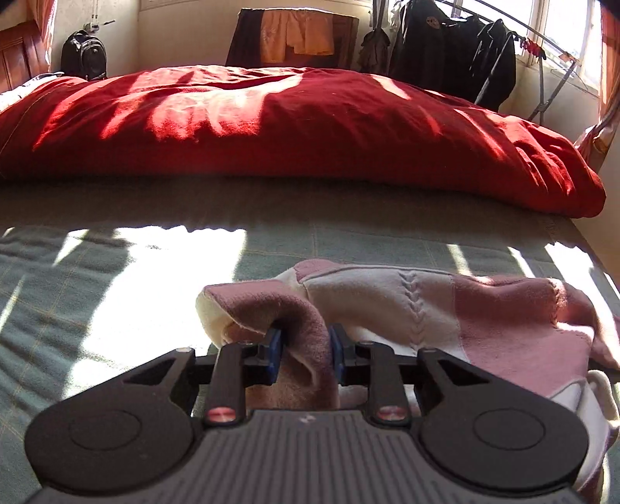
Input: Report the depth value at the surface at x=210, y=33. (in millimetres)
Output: 1482 millimetres, roughly.
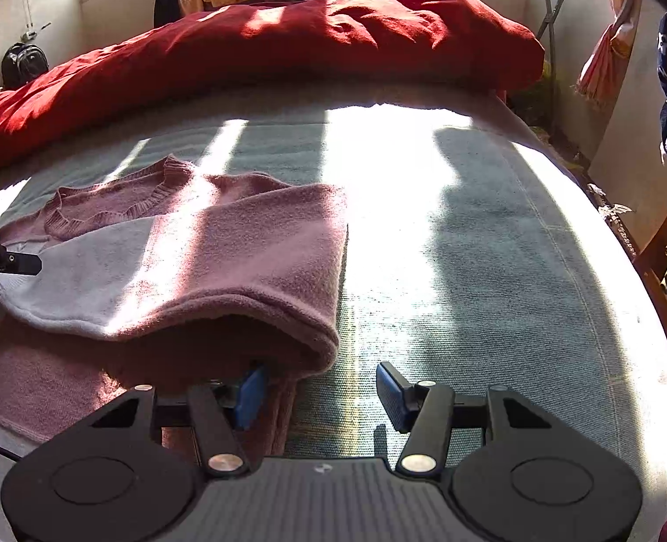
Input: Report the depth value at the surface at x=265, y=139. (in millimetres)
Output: 353 millimetres, roughly.
